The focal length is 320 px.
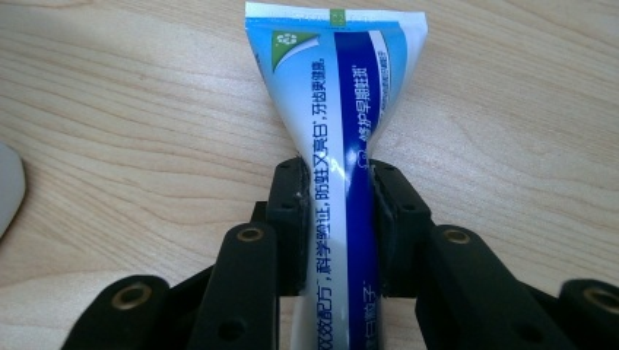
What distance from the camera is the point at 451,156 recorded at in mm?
121

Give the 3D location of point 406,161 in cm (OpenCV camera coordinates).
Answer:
(3.8, -0.6, 12.1)

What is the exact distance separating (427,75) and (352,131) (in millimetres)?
66

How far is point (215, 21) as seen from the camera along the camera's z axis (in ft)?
0.432

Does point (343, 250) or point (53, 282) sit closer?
point (343, 250)

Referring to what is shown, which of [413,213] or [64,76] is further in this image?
[64,76]

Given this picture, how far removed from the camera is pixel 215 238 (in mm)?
117

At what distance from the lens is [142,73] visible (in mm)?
128

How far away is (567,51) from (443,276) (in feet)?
0.412

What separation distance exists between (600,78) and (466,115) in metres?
0.057

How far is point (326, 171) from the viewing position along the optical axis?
0.263ft

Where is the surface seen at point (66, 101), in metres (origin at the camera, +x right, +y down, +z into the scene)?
(-0.097, -0.030, 0.126)

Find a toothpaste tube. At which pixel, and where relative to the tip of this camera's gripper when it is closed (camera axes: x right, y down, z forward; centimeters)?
[343, 137], offset (0.0, -1.8, -3.2)

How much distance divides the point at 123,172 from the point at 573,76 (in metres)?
0.182

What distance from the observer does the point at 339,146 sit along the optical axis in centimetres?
8.1

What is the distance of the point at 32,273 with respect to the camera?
11.6 cm

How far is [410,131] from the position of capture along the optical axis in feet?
0.404
